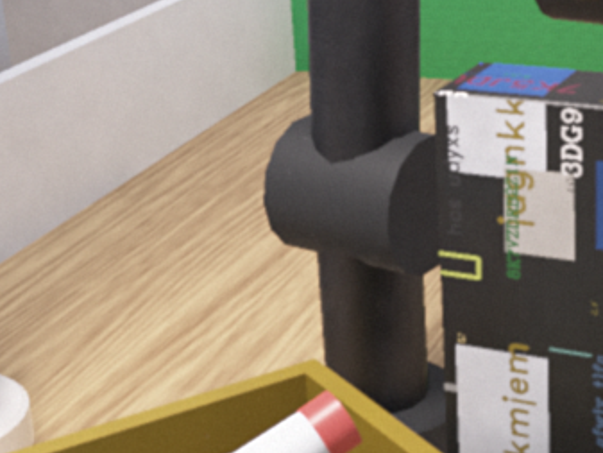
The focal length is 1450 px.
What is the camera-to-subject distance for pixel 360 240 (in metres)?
0.89

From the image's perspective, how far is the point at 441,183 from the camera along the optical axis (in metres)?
0.70

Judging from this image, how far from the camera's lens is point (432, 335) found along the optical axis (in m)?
1.14

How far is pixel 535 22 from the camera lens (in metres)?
1.75

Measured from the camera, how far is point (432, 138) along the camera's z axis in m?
0.89

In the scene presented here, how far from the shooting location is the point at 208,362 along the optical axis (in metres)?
1.12

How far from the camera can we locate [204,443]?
31.71 inches

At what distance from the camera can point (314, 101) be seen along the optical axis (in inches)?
35.37
